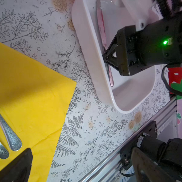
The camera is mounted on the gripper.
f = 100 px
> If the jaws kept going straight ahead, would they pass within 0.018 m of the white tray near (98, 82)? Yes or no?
no
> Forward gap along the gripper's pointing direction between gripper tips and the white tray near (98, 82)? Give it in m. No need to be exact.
~0.13 m
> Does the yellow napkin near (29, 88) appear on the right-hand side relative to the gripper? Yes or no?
no
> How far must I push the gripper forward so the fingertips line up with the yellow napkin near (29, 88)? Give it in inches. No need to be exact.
~4 in
